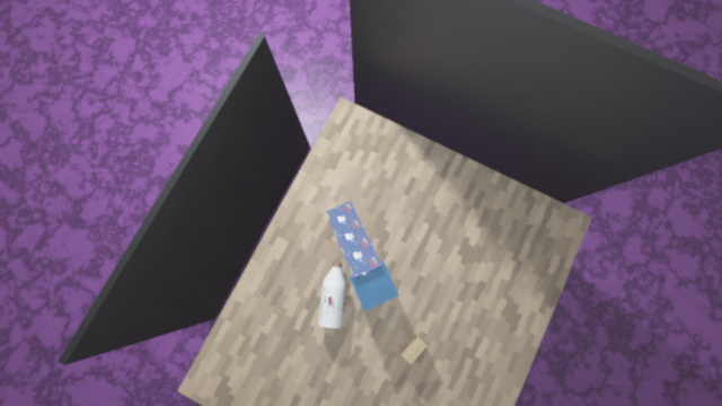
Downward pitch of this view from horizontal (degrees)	80°
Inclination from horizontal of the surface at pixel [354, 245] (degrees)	30°
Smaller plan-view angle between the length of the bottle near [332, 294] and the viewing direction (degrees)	8°
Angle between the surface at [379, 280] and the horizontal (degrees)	0°
